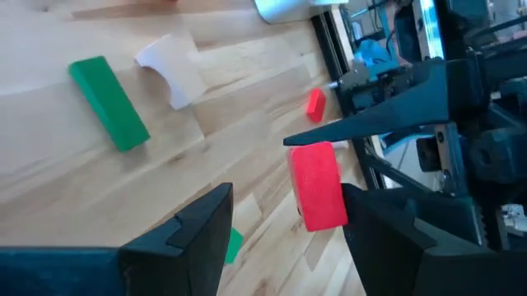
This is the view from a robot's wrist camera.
The z-distance from the camera to the red block near <314, 165> is 10.6 centimeters.
Setting the green bar near <90, 71> against the red block near <314, 165>, the bigger one is the green bar.
To fit around the red block near <314, 165>, the fingers should spread 1.8 centimeters.
The width across the green bar near <90, 71> works out to 2.7 centimeters.
The range from the camera to the green bar near <90, 71> is 20.5 centimeters.
Straight-line distance, the red block near <314, 165> to the green bar near <90, 71>: 19.6 centimeters.
